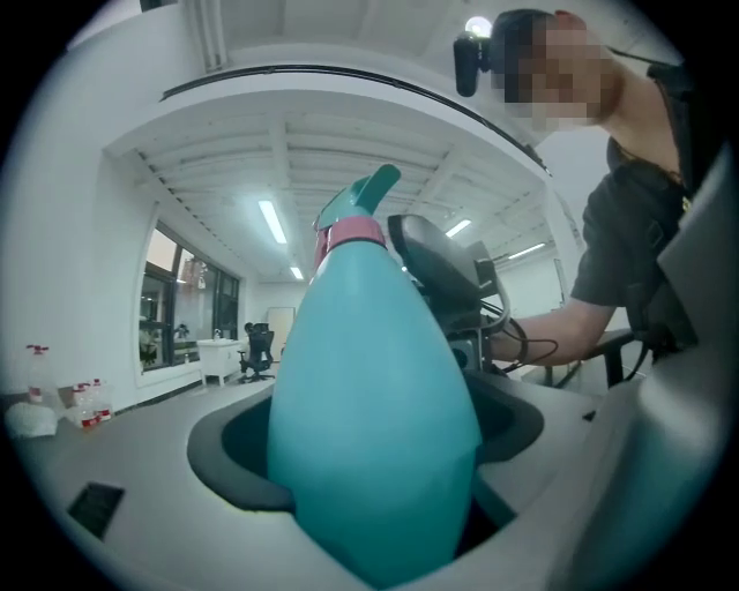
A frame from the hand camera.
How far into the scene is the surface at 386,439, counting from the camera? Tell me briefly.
Estimated at 38 mm.
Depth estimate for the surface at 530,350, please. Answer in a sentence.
The surface at 530,350 sits about 177 mm away.
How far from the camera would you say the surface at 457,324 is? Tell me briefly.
About 125 mm from the camera.
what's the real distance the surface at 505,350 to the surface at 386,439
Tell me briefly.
~216 mm
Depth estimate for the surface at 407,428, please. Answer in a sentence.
It's 39 mm away.
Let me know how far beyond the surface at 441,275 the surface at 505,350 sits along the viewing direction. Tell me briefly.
Around 71 mm deeper.
